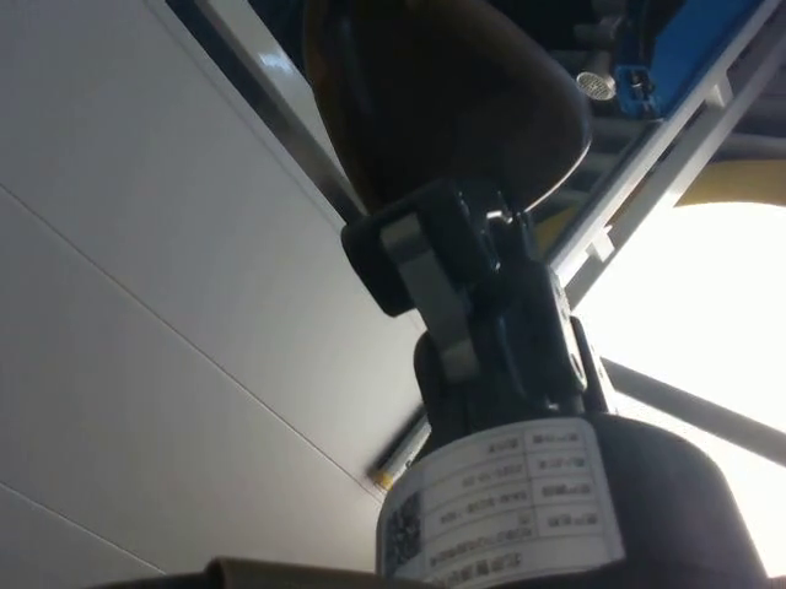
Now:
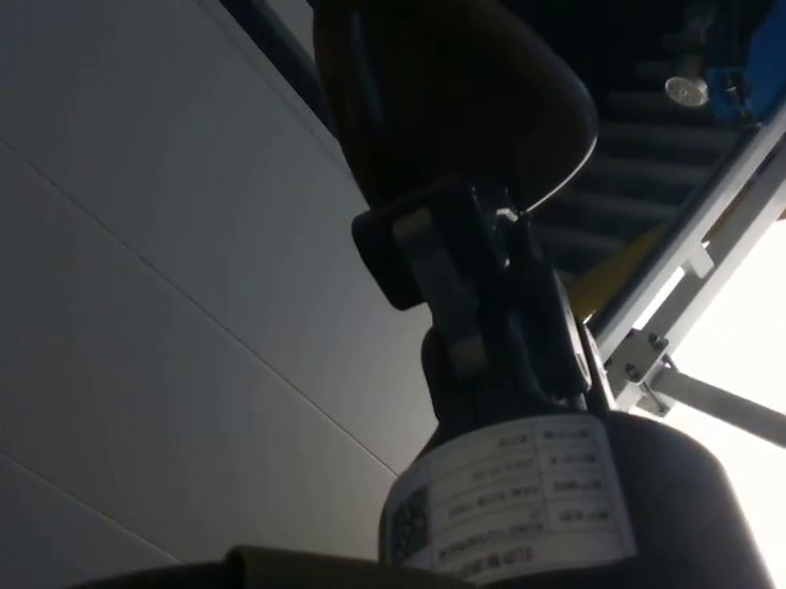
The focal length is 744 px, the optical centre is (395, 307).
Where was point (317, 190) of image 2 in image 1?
[248, 172]
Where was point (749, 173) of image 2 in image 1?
[650, 164]
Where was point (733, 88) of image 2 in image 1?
[638, 85]
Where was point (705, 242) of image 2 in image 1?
[608, 227]
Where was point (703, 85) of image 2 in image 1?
[611, 80]
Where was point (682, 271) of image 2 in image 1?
[586, 255]
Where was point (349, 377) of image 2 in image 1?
[276, 354]
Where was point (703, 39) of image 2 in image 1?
[612, 35]
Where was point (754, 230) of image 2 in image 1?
[653, 217]
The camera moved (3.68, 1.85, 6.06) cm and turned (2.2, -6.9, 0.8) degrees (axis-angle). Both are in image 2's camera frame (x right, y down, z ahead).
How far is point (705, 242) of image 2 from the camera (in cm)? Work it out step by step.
Match in image 1: (608, 227)
Lens distortion: small
Without the rotation = (608, 227) rotated by (-2.2, 6.9, -0.8) degrees = (707, 249)
Disparity in y = 249 - 242 = 7 px, too small to triangulate
Estimated depth ≈ 232.4 cm
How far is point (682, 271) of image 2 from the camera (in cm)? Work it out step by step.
Match in image 1: (586, 255)
Lens distortion: small
Without the rotation = (586, 255) rotated by (-2.2, 6.9, -0.8) degrees = (684, 279)
Disparity in y = 279 - 271 = 8 px, too small to triangulate
Estimated depth ≈ 230.8 cm
